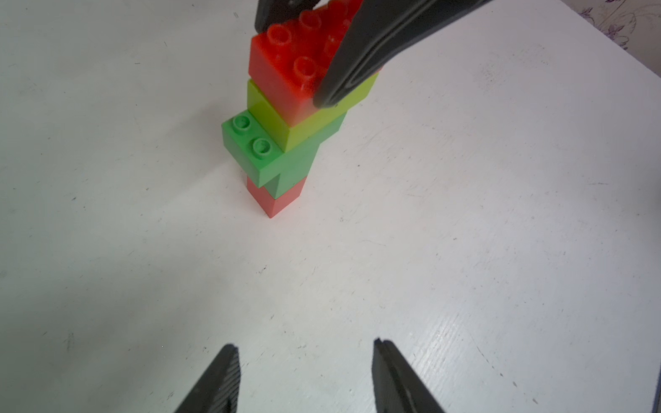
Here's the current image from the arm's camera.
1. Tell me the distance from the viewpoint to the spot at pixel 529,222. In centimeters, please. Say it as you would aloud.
Thirty centimetres.
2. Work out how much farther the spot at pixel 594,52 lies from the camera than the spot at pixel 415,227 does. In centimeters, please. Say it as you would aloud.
Twenty centimetres.
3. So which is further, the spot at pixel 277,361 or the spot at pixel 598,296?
The spot at pixel 598,296.
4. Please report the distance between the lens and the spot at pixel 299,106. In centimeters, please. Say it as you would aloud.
Eleven centimetres.
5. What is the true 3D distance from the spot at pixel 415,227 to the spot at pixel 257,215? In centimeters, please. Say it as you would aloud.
Fourteen centimetres.
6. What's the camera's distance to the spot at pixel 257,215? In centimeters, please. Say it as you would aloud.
Twenty-two centimetres.
